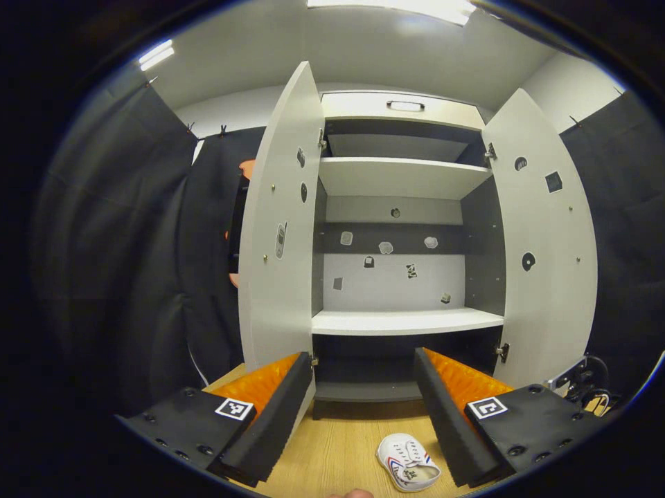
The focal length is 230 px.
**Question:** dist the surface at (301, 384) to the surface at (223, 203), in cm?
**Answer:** A straight line from the surface at (301, 384) to the surface at (223, 203) would be 111.6 cm long.

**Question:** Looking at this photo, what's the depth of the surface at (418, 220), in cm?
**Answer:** In camera coordinates, the surface at (418, 220) has a depth of 72.9 cm.

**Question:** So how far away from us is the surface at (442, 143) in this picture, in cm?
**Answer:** The surface at (442, 143) has a depth from the camera of 61.1 cm.

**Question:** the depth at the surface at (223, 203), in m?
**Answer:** The estimated depth of the surface at (223, 203) from the camera is 1.022 m.

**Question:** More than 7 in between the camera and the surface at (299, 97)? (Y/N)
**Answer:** Y

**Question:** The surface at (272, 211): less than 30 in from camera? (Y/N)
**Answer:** Y

